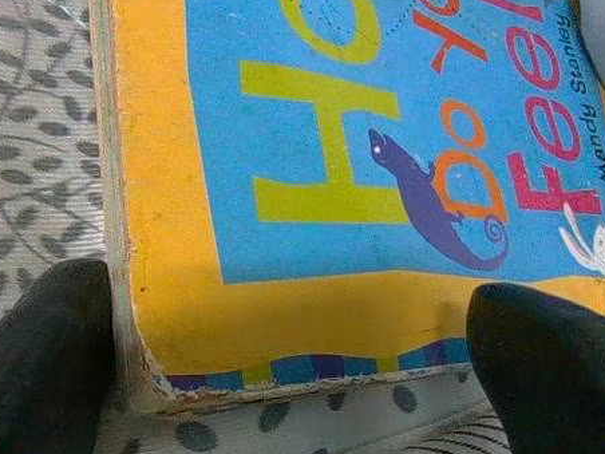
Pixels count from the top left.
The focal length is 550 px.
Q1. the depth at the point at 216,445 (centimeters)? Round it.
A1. 9cm

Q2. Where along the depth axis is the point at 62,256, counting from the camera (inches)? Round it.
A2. 4in

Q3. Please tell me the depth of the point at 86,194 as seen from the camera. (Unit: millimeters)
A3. 95mm

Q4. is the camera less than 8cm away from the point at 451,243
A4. no

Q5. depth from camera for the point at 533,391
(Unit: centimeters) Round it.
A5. 8cm

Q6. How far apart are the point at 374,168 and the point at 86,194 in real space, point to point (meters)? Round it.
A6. 0.06m

